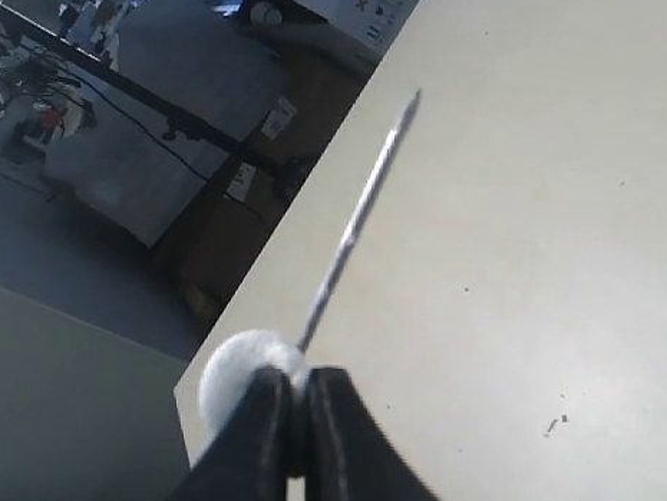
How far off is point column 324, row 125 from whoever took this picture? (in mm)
1850 millimetres
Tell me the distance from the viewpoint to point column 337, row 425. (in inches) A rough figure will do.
4 inches
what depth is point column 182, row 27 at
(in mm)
1935 millimetres
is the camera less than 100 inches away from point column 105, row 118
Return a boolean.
true
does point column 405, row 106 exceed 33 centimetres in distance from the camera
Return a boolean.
true
